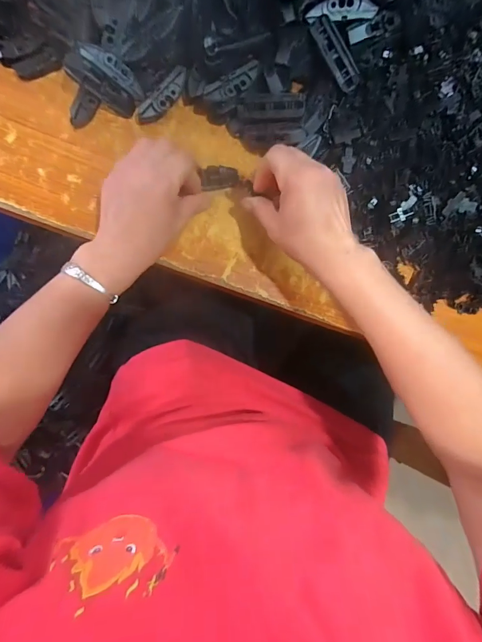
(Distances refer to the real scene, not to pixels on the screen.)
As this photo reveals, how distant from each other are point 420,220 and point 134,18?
14.35 inches

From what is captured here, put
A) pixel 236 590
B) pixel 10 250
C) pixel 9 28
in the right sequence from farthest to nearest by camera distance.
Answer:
pixel 10 250 → pixel 9 28 → pixel 236 590

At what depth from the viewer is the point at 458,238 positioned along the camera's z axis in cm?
39.7

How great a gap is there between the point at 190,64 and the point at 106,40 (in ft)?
0.279

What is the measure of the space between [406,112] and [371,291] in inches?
8.46

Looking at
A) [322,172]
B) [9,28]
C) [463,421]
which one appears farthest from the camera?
[9,28]

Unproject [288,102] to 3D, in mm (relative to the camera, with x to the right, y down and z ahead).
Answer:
(48, -224, 367)

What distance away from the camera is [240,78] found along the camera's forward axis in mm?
376

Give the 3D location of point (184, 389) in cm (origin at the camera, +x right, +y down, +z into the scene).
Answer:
(-6.7, 8.1, 42.1)

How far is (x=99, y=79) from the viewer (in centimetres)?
35.8

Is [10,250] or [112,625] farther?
[10,250]

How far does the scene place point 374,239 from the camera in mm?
405

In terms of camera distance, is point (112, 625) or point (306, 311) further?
point (306, 311)

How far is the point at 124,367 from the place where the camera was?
1.522 ft

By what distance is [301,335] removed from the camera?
0.727 m

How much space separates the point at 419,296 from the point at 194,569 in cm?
35.7

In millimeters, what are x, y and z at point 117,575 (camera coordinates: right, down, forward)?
(-65, 134, 189)

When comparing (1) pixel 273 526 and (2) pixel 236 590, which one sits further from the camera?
(1) pixel 273 526

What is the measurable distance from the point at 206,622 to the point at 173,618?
0.017 m

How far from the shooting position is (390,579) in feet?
0.699

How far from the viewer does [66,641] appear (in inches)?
6.22

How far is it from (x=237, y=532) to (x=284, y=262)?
0.890 ft

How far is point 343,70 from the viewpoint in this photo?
36.5 cm
